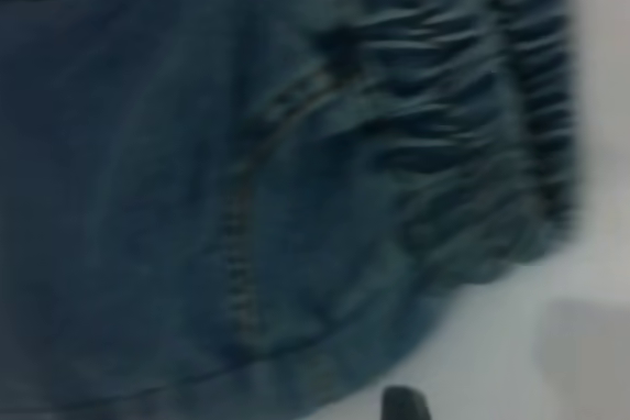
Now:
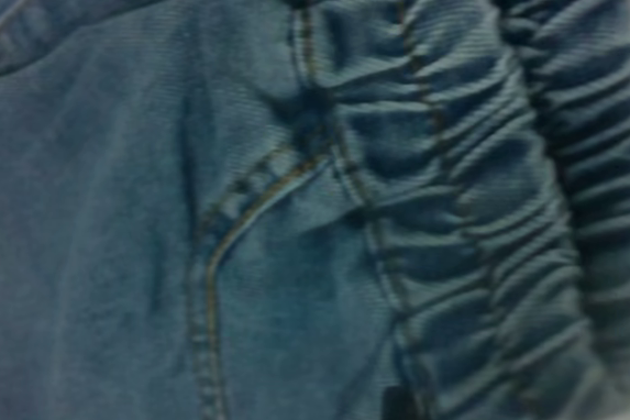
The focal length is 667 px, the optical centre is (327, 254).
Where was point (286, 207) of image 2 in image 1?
[316, 117]
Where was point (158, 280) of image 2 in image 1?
[196, 174]
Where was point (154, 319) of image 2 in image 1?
[191, 205]
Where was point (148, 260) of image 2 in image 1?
[188, 157]
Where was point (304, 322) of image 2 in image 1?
[324, 205]
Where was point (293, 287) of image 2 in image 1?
[316, 178]
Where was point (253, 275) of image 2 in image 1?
[283, 168]
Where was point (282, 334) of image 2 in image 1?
[305, 215]
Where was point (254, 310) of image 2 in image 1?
[282, 196]
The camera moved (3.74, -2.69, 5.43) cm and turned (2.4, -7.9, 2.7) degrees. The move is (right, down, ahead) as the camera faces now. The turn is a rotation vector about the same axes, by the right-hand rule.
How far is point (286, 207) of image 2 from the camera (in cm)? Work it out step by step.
In image 1: (316, 117)
Lens distortion: small
Corrected for the turn = (316, 117) rotated by (-2.4, 7.9, -2.7) degrees = (402, 144)
Disparity in x = 402 - 286 = 116 px
Pixels from centre = 402 - 327 = 75 px
Depth = (focal length * move right - pixels from centre * move ahead) / disparity = (667 * 3.74 - 75 * 5.43) / 116 = (2494.58 - 407.25) / 116 = 2087.33 / 116 = 18.0 cm
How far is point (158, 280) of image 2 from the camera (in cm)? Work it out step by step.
In image 1: (196, 174)
Lens distortion: small
Corrected for the turn = (196, 174) rotated by (-2.4, 7.9, -2.7) degrees = (287, 207)
Disparity in x = 287 - 158 = 129 px
Pixels from centre = 287 - 327 = -40 px
Depth = (focal length * move right - pixels from centre * move ahead) / disparity = (667 * 3.74 - (-40) * 5.43) / 129 = (2494.58 - (-217.2)) / 129 = 2711.78 / 129 = 21.0 cm
